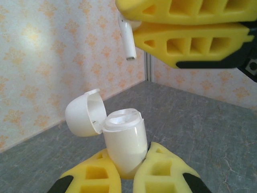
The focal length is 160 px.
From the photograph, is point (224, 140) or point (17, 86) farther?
point (17, 86)

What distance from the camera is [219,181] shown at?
0.37 m

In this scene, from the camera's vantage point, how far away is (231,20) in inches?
2.96

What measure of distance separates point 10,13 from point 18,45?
8.8 centimetres

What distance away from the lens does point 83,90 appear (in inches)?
27.51

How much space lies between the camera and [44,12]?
513 mm

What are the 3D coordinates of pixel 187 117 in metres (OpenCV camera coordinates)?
(0.233, 0.079, 0.600)

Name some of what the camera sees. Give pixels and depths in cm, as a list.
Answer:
- white charging case [124,142]: 6.9 cm

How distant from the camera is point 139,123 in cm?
7.2

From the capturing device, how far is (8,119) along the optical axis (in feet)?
1.72

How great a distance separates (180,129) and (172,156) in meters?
0.51

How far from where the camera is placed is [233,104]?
0.65 meters

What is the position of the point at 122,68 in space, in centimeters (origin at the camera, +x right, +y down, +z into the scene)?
(-2.0, -14.6, 82.9)

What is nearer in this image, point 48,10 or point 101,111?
point 101,111

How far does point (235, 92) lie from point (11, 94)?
861mm

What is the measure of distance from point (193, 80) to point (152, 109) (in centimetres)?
28.9

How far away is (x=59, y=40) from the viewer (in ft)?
1.88

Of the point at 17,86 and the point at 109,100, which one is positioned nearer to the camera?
the point at 17,86
